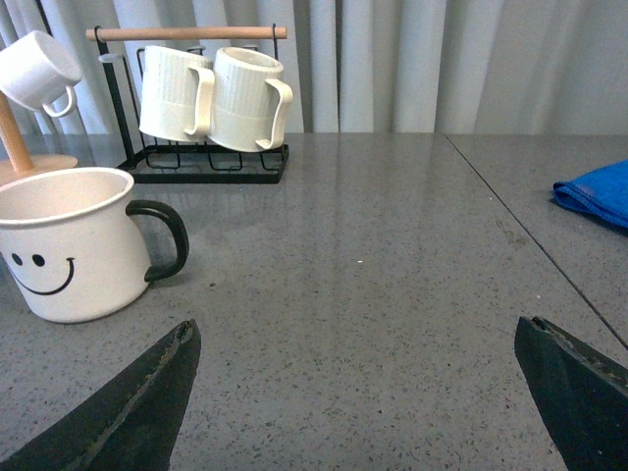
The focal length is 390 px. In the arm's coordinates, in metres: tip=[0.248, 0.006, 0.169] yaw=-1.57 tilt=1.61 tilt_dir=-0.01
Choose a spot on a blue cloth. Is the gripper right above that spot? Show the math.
Blue cloth: pixel (599, 193)
Going straight down, the gripper lands: below the picture
Offset right in the picture ≈ 0.291 m
Offset up in the picture ≈ 0.308 m
Picture right, in the arm's axes = (cos(yaw), sin(yaw)) = (cos(-1.57), sin(-1.57)) = (0.001, -1.000)
Picture up, in the arm's axes = (-sin(yaw), cos(yaw)) = (1.000, 0.001)
Move = offset right × picture right + offset up × picture up = 0.291 × (0.001, -1.000) + 0.308 × (1.000, 0.001) = (0.308, -0.291) m
Target = tip + move = (0.248, 0.006) + (0.308, -0.291) = (0.556, -0.285) m
Length of the move = √(0.308² + (-0.291)²) = 0.424 m
Lined up (within 0.02 m)? 0.424 ≥ 0.02, so no
